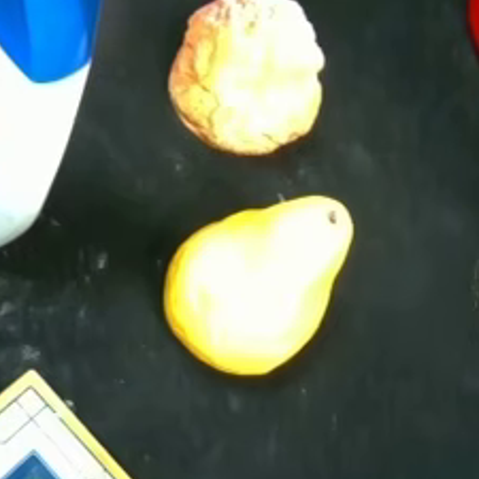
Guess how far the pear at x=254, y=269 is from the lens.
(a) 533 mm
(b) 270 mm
(b) 270 mm
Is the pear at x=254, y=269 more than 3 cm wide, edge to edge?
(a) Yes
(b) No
(a) Yes
